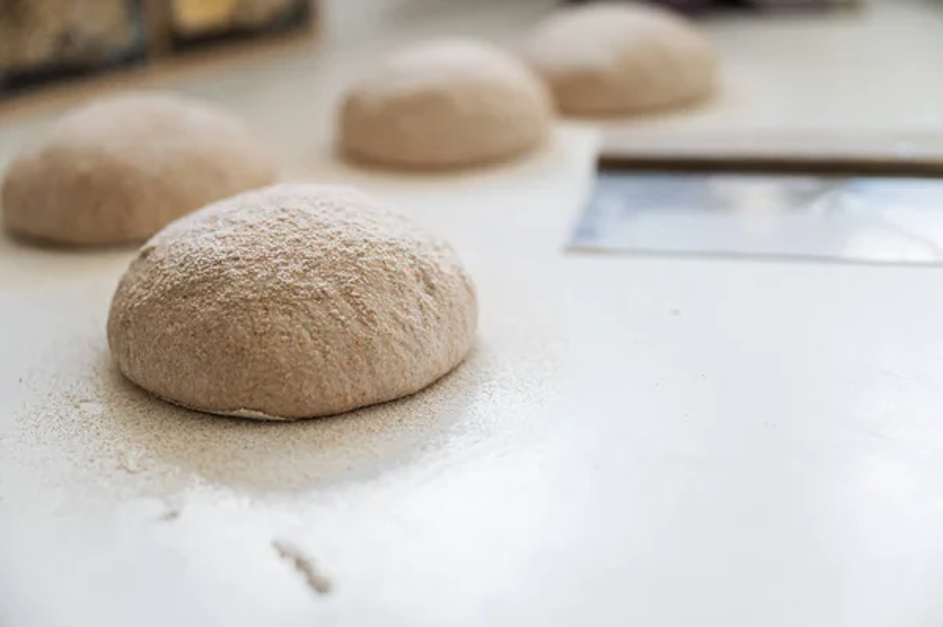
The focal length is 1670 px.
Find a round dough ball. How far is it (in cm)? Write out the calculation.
Location: (291, 305)
Edge pixels: (109, 318), (473, 296)
Size in the image = √((473 − 109)² + (318 − 296)²) = 365 px
Real size ≈ 18.5 cm
Depth = focal length × real size ÷ size in the image = 1670 × 18.5 ÷ 365 = 84.6 cm
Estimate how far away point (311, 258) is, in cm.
85.2
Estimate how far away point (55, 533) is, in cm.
74.8
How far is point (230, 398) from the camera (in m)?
0.825
